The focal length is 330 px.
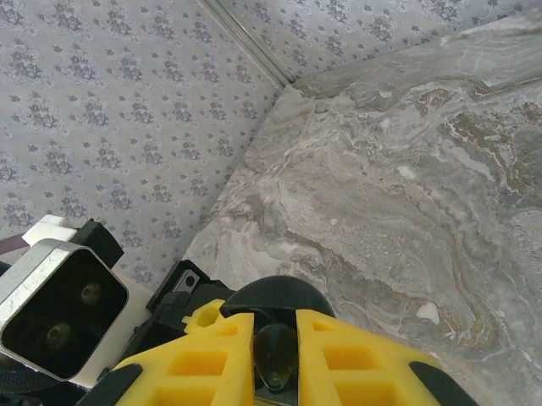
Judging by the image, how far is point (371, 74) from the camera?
1.923 feet

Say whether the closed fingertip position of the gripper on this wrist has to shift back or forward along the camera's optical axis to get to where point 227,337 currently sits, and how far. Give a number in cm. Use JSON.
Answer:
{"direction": "back", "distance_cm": 1.8}

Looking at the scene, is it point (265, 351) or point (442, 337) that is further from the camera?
point (442, 337)

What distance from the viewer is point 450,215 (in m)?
0.344

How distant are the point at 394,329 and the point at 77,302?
286 mm

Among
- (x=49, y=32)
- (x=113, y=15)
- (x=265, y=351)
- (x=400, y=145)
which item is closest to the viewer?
(x=265, y=351)

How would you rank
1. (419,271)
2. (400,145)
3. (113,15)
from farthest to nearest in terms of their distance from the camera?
(113,15) > (400,145) > (419,271)

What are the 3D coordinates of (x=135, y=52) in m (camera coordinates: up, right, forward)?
(0.298, -0.270, 0.648)

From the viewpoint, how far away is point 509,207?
0.307 meters

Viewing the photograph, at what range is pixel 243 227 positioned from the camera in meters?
0.606

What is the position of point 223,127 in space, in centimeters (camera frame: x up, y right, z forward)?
(17.7, -11.4, 77.7)

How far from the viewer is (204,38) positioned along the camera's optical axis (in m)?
0.718

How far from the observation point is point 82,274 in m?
0.131

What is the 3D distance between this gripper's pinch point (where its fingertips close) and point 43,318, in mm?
89

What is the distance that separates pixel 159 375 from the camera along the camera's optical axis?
6.1cm

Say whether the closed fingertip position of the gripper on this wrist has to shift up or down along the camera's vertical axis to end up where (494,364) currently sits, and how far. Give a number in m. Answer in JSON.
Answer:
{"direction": "down", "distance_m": 0.090}

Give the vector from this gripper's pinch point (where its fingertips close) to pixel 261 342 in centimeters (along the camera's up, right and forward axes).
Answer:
(-0.2, -0.4, -0.6)

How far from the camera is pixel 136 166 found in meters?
0.680

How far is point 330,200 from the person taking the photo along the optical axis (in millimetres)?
483

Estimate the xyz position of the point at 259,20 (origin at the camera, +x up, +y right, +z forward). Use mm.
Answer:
(387, -28, 699)

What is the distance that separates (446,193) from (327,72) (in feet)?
1.467

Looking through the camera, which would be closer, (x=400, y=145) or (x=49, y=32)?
(x=400, y=145)

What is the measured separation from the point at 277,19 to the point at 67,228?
65.6 cm

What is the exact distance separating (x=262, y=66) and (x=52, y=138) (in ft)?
1.574

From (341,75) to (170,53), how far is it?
356mm

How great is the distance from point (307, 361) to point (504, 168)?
13.97 inches

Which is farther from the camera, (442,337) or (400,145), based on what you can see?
(400,145)
